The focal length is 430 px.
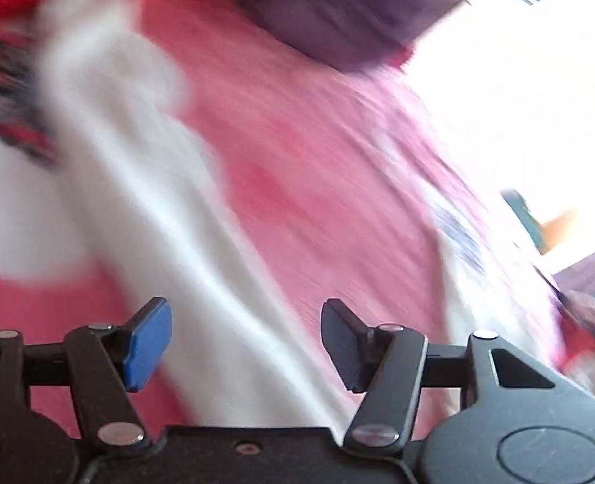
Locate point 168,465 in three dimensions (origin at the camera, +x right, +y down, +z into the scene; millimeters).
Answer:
(-18, 34, 56)

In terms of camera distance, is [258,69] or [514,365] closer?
[514,365]

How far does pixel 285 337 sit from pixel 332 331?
100mm

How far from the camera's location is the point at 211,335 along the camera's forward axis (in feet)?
0.634

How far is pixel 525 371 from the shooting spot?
0.267 feet

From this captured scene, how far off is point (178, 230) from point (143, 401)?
98 mm

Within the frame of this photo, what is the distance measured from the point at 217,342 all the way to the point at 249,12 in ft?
1.428

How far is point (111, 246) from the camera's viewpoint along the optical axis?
193 millimetres

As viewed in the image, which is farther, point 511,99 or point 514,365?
point 511,99

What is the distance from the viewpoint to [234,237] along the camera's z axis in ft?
0.840

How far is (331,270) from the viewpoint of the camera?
1.041 ft

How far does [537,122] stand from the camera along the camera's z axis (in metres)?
3.056

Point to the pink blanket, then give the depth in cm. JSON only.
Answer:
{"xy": [304, 160], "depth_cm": 37.0}

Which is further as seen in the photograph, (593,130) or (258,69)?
(593,130)

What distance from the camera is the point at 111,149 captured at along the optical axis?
221 millimetres

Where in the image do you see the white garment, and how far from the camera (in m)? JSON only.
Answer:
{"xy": [154, 189], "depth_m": 0.232}

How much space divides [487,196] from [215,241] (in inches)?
33.98

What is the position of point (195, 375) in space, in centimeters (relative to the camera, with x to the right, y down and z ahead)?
(-4.4, 6.0, 18.2)

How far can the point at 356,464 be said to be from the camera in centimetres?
5.8
